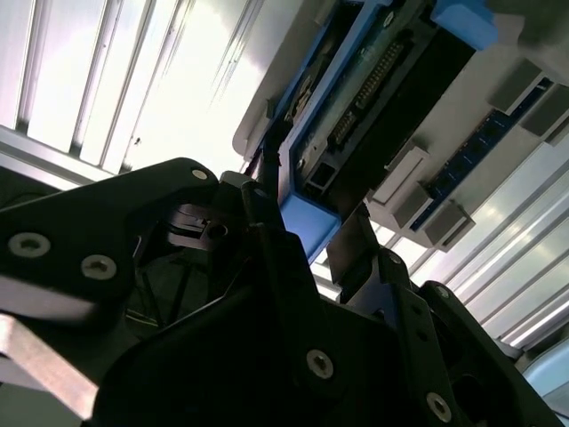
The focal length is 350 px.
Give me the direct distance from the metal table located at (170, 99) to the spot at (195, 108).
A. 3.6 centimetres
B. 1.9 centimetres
B. 1.9 centimetres
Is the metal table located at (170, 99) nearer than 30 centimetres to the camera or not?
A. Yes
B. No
A. Yes
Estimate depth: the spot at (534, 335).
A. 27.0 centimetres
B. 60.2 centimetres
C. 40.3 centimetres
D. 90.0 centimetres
C. 40.3 centimetres
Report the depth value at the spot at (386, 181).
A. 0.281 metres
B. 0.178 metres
A. 0.281 metres
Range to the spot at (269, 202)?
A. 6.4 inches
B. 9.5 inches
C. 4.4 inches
C. 4.4 inches
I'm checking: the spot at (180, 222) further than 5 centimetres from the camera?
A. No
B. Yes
B. Yes
